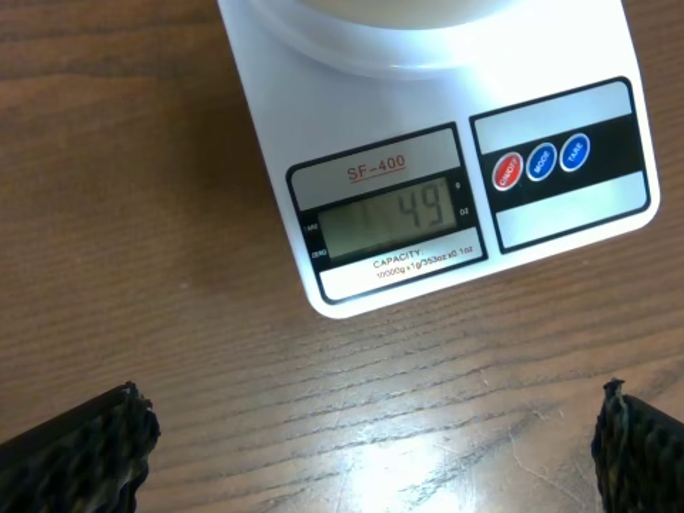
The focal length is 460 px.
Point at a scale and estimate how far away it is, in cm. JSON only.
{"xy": [455, 134], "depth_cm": 17.6}
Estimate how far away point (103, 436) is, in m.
0.079
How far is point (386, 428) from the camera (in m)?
0.196
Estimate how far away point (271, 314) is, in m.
0.191
